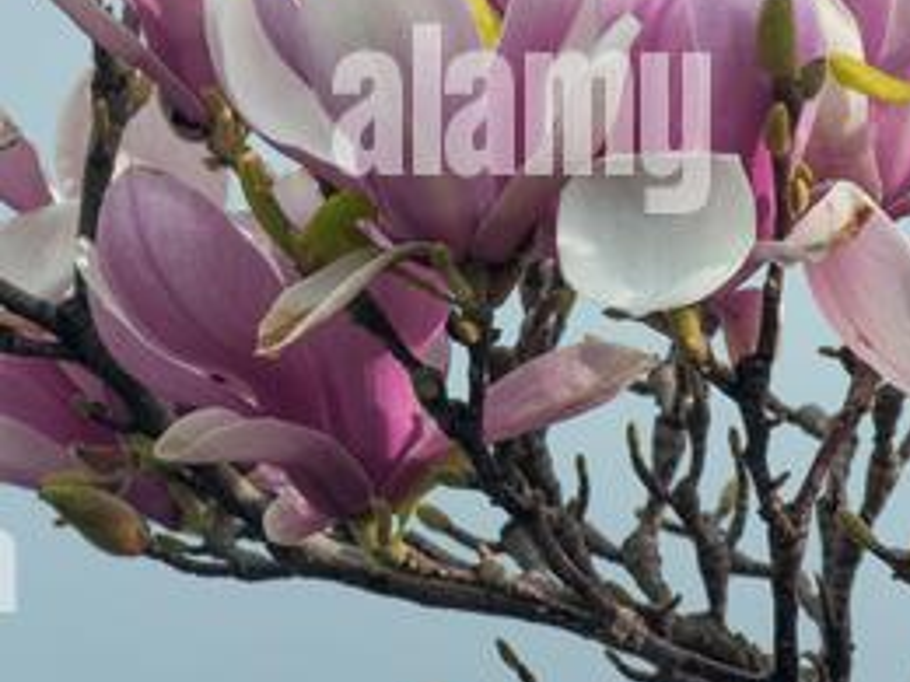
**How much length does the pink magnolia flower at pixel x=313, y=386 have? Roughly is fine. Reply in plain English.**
Best guess, 143 millimeters.

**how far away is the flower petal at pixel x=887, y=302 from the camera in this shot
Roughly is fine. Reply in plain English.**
I'd estimate 1108 millimeters.

